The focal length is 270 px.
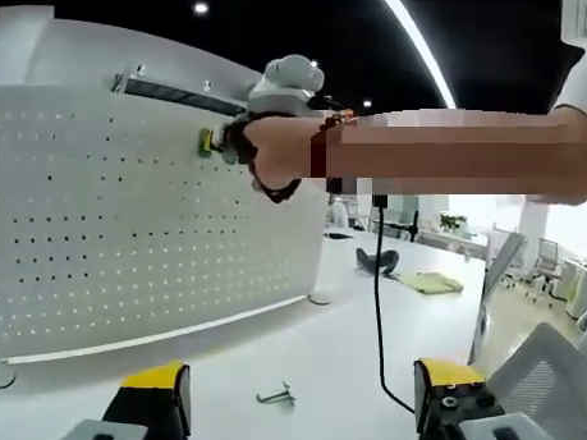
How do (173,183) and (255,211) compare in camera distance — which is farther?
(255,211)

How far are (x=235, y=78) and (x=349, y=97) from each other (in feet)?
7.586

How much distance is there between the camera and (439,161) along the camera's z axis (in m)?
0.137

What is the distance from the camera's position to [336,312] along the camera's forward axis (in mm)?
592

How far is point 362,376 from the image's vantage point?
0.359 m

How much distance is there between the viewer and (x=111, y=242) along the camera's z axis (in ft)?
1.011

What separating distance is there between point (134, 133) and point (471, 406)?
1.343 ft

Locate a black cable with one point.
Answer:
(377, 310)

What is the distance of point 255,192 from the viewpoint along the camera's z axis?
48.5 cm

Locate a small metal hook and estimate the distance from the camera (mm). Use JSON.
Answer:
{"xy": [276, 397], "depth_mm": 296}

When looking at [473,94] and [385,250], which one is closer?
[385,250]

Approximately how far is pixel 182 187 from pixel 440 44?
11.127 feet

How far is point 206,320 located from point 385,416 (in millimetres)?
341

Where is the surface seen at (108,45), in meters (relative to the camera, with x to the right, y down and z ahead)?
(-1.839, -1.782, 1.787)

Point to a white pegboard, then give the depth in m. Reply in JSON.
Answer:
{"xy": [138, 233], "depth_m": 0.338}

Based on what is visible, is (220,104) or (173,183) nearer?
(173,183)

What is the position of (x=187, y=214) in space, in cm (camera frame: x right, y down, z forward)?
(-16.3, -1.0, 39.3)

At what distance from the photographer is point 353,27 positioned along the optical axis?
96.93 inches

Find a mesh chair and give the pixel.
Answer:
[553, 372]

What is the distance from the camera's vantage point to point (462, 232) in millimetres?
3368

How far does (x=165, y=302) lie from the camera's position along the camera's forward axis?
383mm
